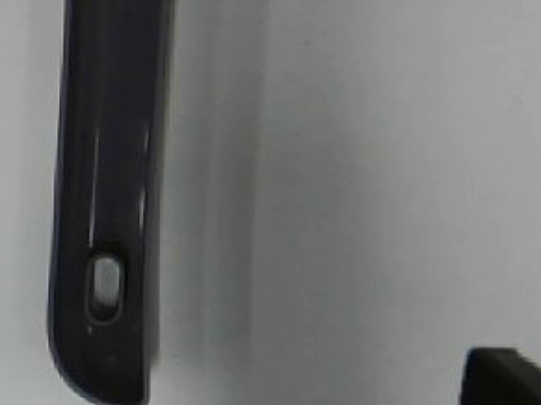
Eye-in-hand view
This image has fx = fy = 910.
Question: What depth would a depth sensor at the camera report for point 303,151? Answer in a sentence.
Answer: Point 303,151 lies at roughly 0.287m from the camera.

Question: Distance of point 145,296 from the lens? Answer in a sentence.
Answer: The image puts point 145,296 at a depth of 0.274m.

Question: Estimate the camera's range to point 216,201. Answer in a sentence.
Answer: Point 216,201 sits 0.284m from the camera.

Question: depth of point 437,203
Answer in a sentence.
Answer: By my estimate, point 437,203 is 0.292m from the camera.

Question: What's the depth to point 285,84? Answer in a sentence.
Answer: The distance from the camera to point 285,84 is 0.285m.

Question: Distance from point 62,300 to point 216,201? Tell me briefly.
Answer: Straight-line distance, point 216,201 to point 62,300: 0.056m.

